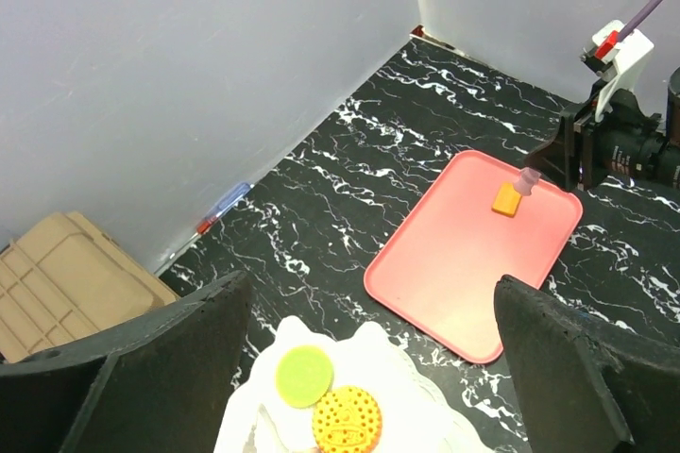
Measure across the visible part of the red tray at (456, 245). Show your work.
Physical span: about 21.8 cm
Edge pixels: (411, 212), (536, 287)
Apparent span = sqrt((536 - 411)^2 + (287 - 212)^2) = 146 px
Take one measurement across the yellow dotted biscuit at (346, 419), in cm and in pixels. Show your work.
Physical span: about 4.7 cm
Edge pixels: (313, 419), (381, 419)
Apparent span = 381 - 313 = 68 px
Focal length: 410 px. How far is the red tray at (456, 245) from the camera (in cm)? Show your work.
Distance from the camera = focal length * physical span / apparent span = 410 * 21.8 / 146 = 61.2 cm
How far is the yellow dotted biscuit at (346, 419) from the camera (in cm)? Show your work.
Distance from the camera = focal length * physical span / apparent span = 410 * 4.7 / 68 = 28.3 cm
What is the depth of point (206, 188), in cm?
68.9
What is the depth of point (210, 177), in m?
0.684
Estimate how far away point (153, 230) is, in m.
0.652
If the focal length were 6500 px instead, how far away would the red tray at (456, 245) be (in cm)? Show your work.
Distance from the camera = focal length * physical span / apparent span = 6500 * 21.8 / 146 = 970.5 cm
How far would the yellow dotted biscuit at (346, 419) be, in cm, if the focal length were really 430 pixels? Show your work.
Distance from the camera = focal length * physical span / apparent span = 430 * 4.7 / 68 = 29.7 cm
